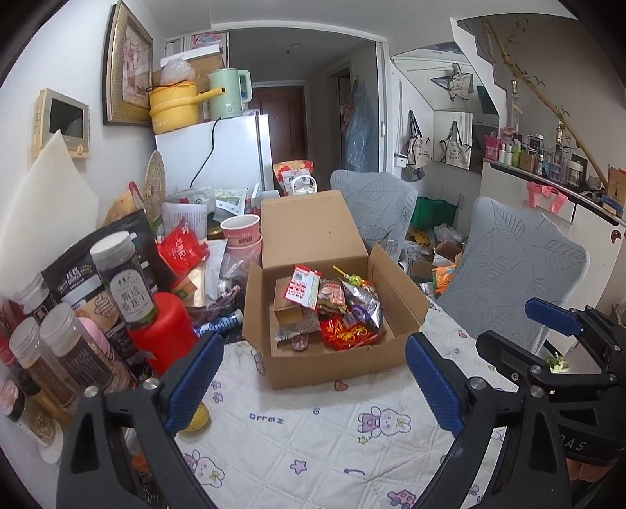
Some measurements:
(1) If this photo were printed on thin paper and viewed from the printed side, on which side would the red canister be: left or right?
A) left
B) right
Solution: A
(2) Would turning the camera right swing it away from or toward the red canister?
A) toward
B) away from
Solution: B
